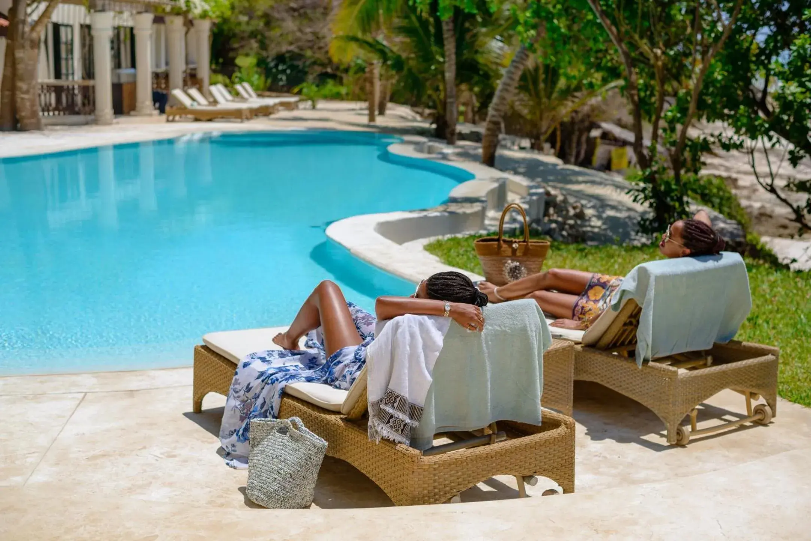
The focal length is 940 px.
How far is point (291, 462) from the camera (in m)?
3.438
